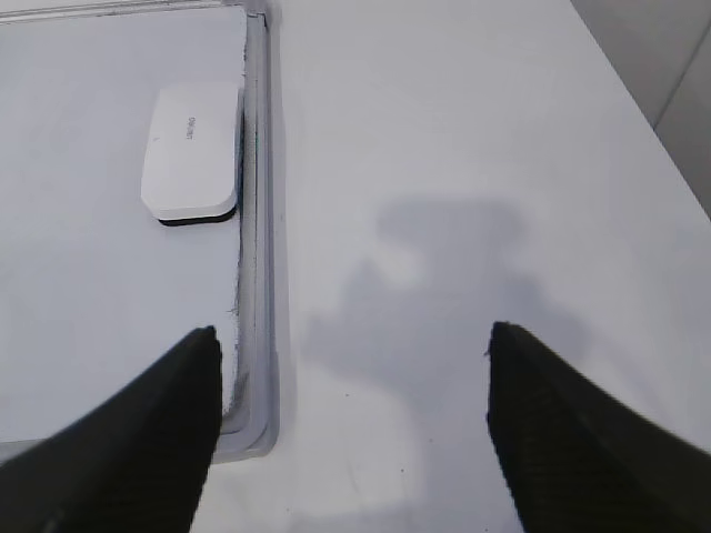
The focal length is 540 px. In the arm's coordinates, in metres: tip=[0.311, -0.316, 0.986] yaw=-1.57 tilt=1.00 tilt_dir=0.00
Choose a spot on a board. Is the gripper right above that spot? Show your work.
Board: pixel (89, 278)
Spot straight below the gripper: (351, 499)
Error right in the picture: about -0.171 m
Error up in the picture: about 0.139 m
Picture right, in the arm's axes = (cos(yaw), sin(yaw)) = (cos(-1.57), sin(-1.57)) = (0.001, -1.000)
Picture up, in the arm's axes = (-sin(yaw), cos(yaw)) = (1.000, 0.001)
Move = error right * picture right + error up * picture up = -0.171 * (0.001, -1.000) + 0.139 * (1.000, 0.001) = (0.139, 0.171) m
Target = tip + move = (0.311, -0.316) + (0.139, 0.171) = (0.450, -0.145) m
Distance to move = sqrt(0.139^2 + 0.171^2) = 0.220 m
Lined up (within 0.02 m)? 0.220 >= 0.02, so no
